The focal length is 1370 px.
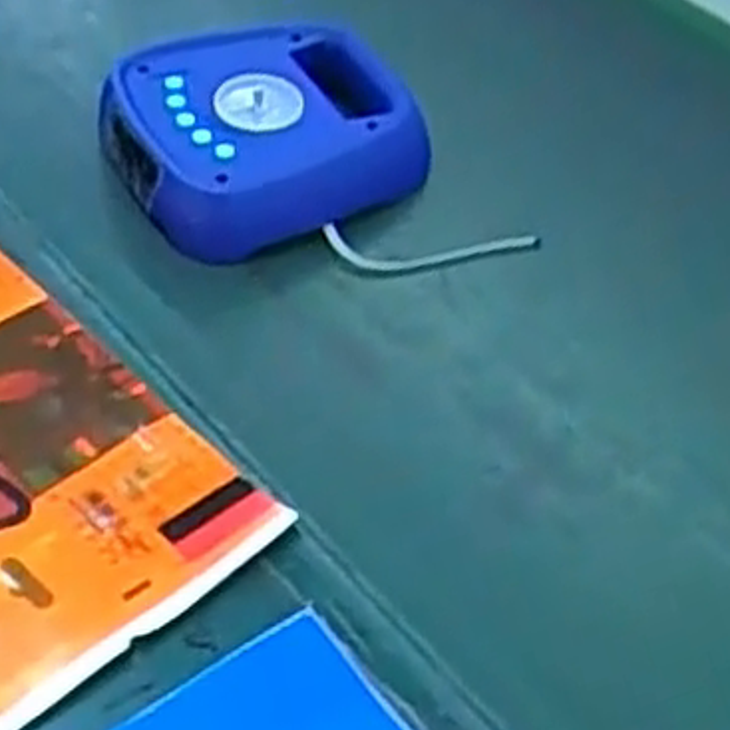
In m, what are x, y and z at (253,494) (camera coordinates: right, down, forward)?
(-0.050, 0.058, 0.614)

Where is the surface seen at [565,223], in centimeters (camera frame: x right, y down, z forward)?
(11.0, -7.8, 76.7)

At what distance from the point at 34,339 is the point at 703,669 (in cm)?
34.2

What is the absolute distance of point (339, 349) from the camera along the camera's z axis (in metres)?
0.688

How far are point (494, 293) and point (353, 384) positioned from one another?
0.097m

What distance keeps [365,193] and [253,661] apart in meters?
0.278

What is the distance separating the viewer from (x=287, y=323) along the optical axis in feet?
2.329

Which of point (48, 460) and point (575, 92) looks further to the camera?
point (575, 92)

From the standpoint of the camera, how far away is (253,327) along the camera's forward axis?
2.346 ft

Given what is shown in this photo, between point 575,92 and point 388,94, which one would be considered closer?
point 388,94

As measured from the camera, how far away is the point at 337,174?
722 mm

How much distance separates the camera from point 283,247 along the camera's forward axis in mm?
733

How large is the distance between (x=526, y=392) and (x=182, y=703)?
0.235 metres

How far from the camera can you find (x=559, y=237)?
763 millimetres

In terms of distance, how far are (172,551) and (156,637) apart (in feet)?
0.136

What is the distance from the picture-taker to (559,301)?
28.88 inches

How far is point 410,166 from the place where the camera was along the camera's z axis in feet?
2.475

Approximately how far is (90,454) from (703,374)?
0.314 metres

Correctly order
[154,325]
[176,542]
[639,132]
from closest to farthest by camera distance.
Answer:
[176,542] → [154,325] → [639,132]

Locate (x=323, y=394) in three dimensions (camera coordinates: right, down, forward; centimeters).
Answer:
(-2.1, 1.5, 67.7)

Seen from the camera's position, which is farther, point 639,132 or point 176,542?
point 639,132

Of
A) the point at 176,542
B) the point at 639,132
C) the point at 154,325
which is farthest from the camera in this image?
the point at 639,132

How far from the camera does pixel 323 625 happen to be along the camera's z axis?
0.572 m
